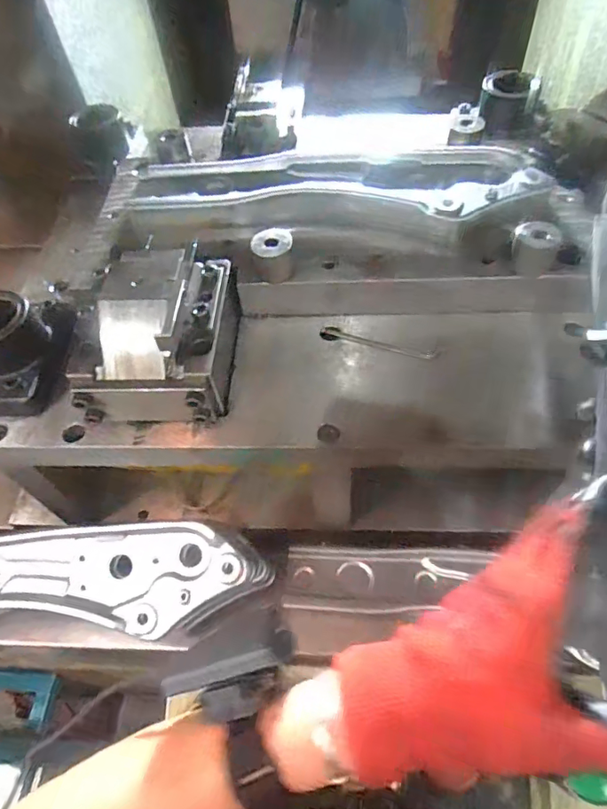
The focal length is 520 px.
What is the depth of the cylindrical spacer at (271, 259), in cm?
51.5
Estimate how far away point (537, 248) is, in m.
0.471
